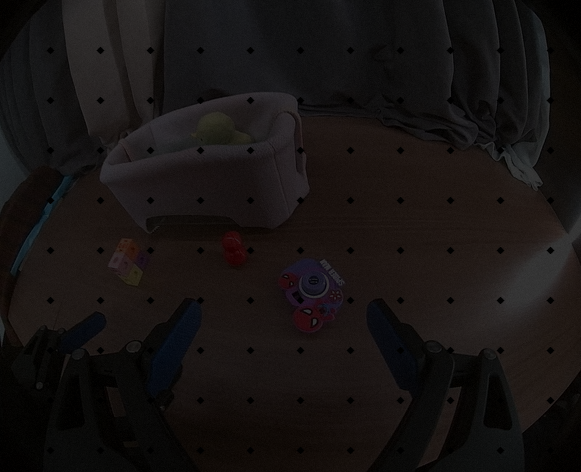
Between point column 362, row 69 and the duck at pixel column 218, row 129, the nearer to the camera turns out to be the duck at pixel column 218, row 129.
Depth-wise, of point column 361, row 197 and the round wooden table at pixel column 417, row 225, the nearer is the round wooden table at pixel column 417, row 225.
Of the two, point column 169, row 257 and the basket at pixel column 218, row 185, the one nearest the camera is the basket at pixel column 218, row 185.
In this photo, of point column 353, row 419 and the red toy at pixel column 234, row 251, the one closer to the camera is point column 353, row 419.
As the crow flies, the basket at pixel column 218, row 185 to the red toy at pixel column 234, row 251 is six centimetres.
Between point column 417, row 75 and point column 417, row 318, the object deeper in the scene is point column 417, row 75.
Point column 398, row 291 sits eighteen centimetres from the camera.
